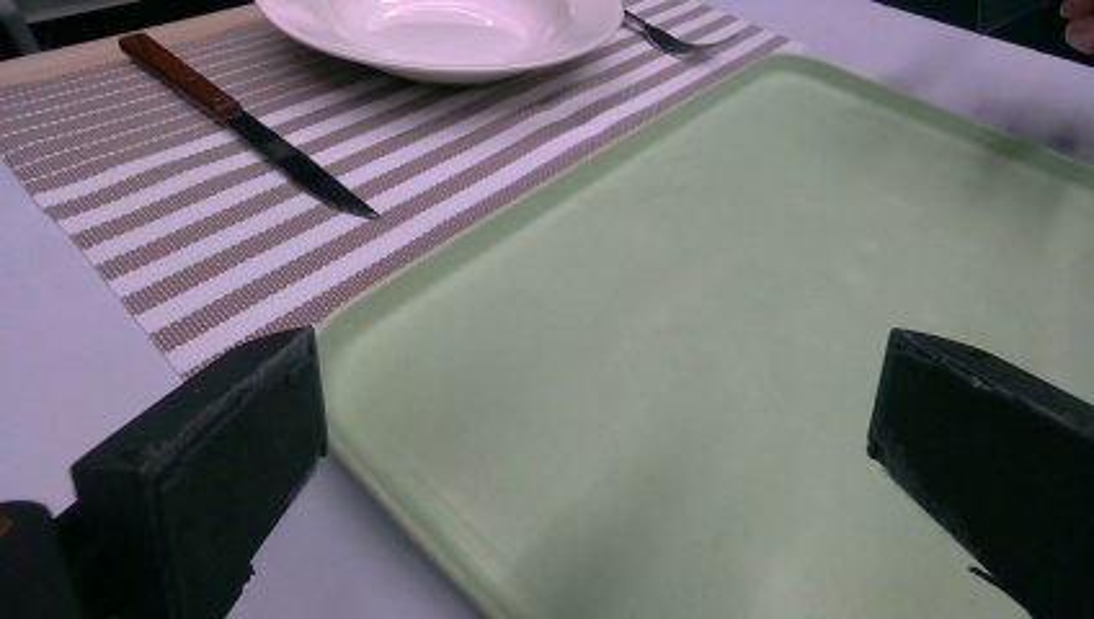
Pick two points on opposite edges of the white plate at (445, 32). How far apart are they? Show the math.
Physical size ≈ 15.4 cm
Edge pixels: (300, 41), (605, 41)
Size in the image = 605 - 300 = 305 px
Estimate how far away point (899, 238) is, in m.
0.265
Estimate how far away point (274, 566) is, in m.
0.150
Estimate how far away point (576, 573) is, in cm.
15.3
